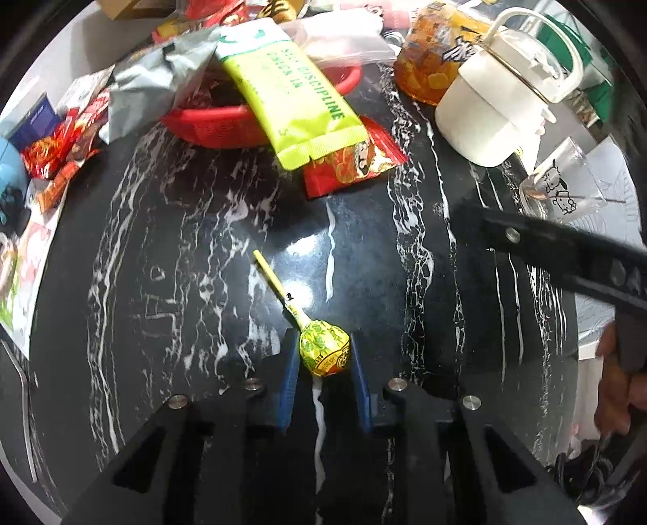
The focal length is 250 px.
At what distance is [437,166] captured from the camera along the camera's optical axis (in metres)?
0.20

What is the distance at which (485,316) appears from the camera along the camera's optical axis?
0.537 ft

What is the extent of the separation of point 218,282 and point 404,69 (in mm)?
304

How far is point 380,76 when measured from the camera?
24.2cm

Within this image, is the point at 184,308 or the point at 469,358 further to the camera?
the point at 469,358

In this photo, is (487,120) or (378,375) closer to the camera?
(378,375)

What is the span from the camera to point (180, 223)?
0.459ft

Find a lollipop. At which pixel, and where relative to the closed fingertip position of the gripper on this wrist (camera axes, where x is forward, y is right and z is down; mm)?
[324, 353], offset (-20, 1, 2)

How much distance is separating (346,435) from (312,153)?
0.15 m

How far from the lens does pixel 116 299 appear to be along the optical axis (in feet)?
0.38

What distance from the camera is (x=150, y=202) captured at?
13.9 centimetres

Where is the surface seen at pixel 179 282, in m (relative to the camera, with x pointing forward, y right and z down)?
(0.130, -0.084, 0.005)

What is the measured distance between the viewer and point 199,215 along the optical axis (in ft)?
0.47

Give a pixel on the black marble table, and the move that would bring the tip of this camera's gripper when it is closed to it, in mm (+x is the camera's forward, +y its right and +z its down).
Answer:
[182, 283], offset (-1, -82, -29)

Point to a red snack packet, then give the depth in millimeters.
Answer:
(356, 162), 158 millimeters

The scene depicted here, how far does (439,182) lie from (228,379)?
0.22 meters

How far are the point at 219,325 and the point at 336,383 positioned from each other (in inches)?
2.87

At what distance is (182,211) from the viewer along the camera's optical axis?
142 millimetres

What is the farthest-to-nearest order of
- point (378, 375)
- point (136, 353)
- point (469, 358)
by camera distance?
point (469, 358)
point (136, 353)
point (378, 375)

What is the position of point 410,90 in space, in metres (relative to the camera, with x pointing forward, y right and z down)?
(0.226, 0.107, -0.222)

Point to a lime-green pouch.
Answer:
(295, 101)
